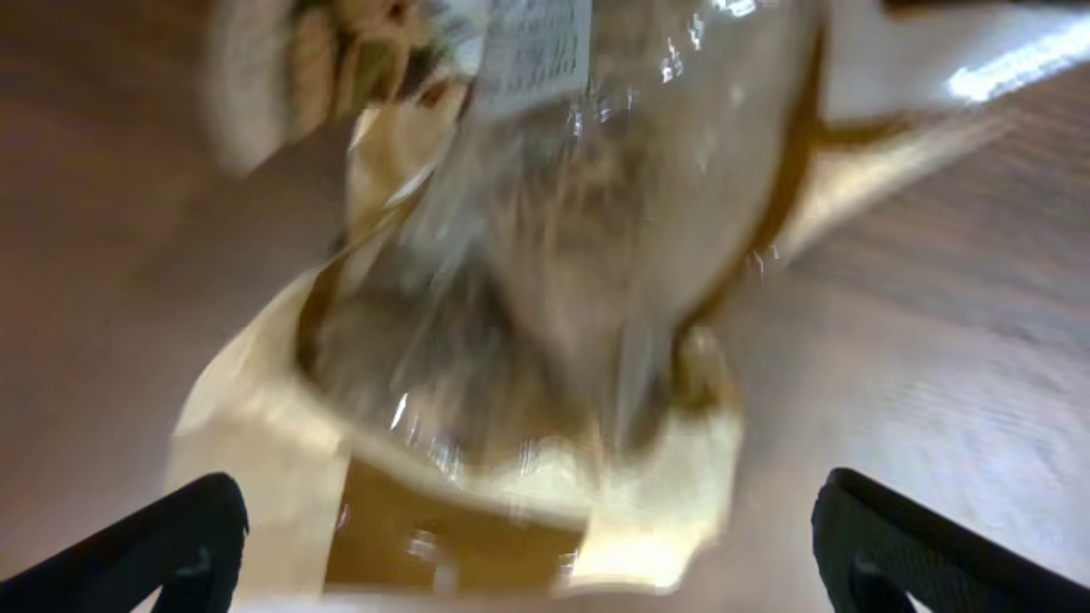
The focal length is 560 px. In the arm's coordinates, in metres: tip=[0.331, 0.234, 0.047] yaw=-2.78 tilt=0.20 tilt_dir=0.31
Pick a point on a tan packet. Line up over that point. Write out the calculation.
Tan packet: pixel (562, 307)
Going straight down, the gripper lands at: (581, 365)
Offset right in the image: about -0.005 m
Offset up in the image: about 0.015 m
Image right, in the arm's axes = (cos(yaw), sin(yaw)) = (cos(-2.78), sin(-2.78)) = (-0.935, -0.354)
Image up, in the arm's axes = (-sin(yaw), cos(yaw)) = (0.354, -0.935)
Move = offset right * image right + offset up * image up = -0.005 * (-0.935, -0.354) + 0.015 * (0.354, -0.935) = (0.010, -0.012) m
Target = tip + move = (0.331, 0.234) + (0.010, -0.012) = (0.341, 0.222) m
Distance to move = sqrt(0.010^2 + (-0.012)^2) = 0.016 m
Lined up already (within 0.02 m)? 0.016 < 0.02, so yes
